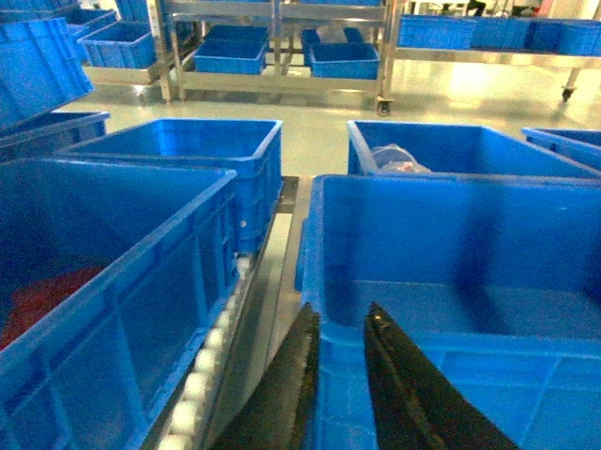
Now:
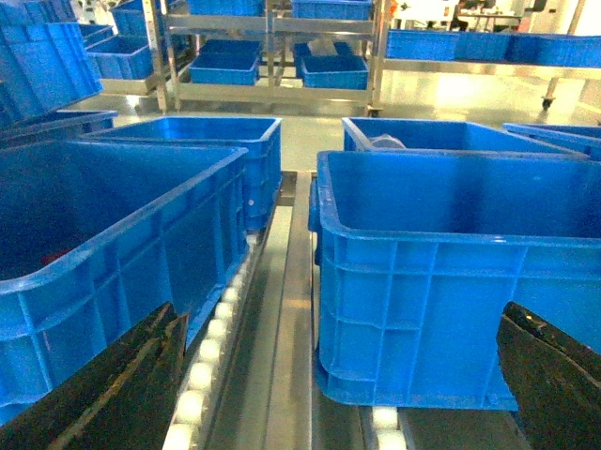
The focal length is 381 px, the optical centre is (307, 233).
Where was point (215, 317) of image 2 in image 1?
[195, 370]
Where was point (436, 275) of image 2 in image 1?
hidden
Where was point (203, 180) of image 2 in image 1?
[176, 225]
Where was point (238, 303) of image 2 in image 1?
[223, 347]
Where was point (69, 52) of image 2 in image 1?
[54, 51]
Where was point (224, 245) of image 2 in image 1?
[208, 283]
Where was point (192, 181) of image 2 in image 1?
[163, 228]
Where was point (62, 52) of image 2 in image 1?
[46, 52]
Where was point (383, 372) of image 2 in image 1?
out of view
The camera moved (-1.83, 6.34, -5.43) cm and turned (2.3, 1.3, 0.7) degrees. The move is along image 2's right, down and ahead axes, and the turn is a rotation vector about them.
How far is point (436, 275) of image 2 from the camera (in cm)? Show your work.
In image 1: hidden, so can't triangulate
Depth ≈ 26.9 cm
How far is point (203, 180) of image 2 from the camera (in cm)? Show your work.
In image 1: (176, 225)
Lens distortion: small
With the camera's turn undone = (176, 225) rotated by (-2.3, -1.3, -0.7) degrees = (166, 242)
Disparity in y = 242 − 180 = 62 px
Pixels from centre = 242 − 233 = 9 px
Depth = (focal length × move down − pixels from centre × move ahead) / disparity = (381 × 6.34 − 9 × (-5.43)) / 62 = (2415.54 − (-48.87)) / 62 = 2464.41 / 62 = 39.7 cm
